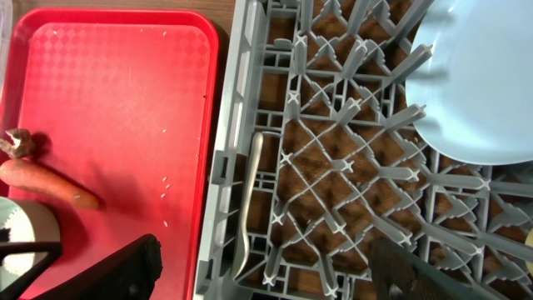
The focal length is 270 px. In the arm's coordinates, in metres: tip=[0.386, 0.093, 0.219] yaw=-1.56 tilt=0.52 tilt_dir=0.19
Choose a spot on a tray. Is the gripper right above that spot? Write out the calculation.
Tray: at (110, 75)
Going straight down, the gripper lands at: (284, 194)
Offset right in the image ≈ -0.235 m
Offset up in the image ≈ 0.155 m
Image right, in the arm's axes = (cos(yaw), sin(yaw)) = (cos(-1.56), sin(-1.56)) = (0.011, -1.000)
Image up, in the arm's axes = (-sin(yaw), cos(yaw)) = (1.000, 0.011)
Move = offset right × image right + offset up × image up = -0.235 × (0.011, -1.000) + 0.155 × (1.000, 0.011) = (0.152, 0.237) m
Target = tip + move = (0.386, 0.093) + (0.152, 0.237) = (0.538, 0.330) m
Length of the move = √(0.152² + 0.237²) = 0.282 m
Lined up (within 0.02 m)? 0.282 ≥ 0.02, so no
